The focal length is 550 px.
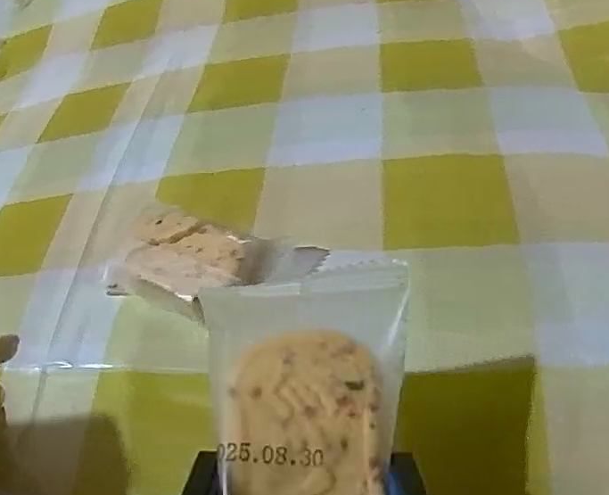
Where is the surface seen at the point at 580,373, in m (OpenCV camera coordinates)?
(0.096, 0.041, 0.170)

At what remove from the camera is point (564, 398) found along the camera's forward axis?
166mm

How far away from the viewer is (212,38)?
0.37m

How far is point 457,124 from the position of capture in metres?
0.26

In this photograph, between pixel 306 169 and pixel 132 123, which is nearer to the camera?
pixel 306 169

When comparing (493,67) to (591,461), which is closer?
(591,461)

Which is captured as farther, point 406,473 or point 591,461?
point 591,461

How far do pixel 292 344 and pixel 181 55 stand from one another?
0.976ft

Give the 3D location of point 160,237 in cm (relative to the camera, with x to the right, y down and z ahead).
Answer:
(-6.1, -0.5, 23.1)

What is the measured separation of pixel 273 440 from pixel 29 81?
0.41 metres

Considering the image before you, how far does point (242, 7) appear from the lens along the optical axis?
381 mm

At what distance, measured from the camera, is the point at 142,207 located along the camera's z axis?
0.872 feet

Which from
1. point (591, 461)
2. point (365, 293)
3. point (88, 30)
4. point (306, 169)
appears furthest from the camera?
point (88, 30)

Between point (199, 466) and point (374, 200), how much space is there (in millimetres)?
156

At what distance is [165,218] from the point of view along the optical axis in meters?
0.24

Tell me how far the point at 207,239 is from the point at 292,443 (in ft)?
0.42

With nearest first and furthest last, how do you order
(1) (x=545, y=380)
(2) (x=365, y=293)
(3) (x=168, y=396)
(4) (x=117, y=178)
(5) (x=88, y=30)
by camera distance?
(2) (x=365, y=293) < (1) (x=545, y=380) < (3) (x=168, y=396) < (4) (x=117, y=178) < (5) (x=88, y=30)

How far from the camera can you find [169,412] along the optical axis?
0.628 feet

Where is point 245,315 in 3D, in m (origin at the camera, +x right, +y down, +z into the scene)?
(-0.014, 0.016, 0.127)

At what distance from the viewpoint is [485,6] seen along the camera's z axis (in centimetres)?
32.7

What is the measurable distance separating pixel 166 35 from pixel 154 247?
0.23 metres

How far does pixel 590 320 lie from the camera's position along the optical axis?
0.18 m

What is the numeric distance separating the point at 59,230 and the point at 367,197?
0.16 m
